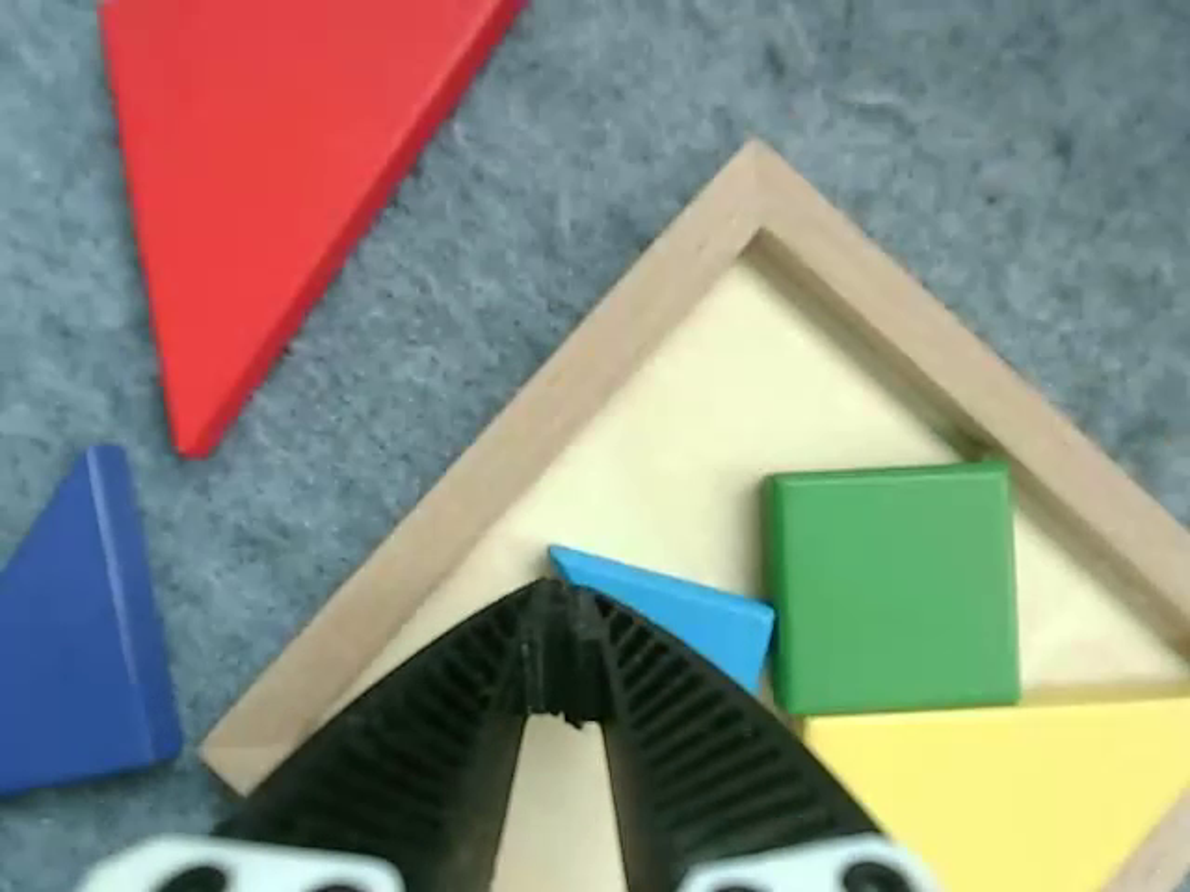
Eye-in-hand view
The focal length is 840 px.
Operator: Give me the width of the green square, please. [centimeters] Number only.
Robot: 3.6
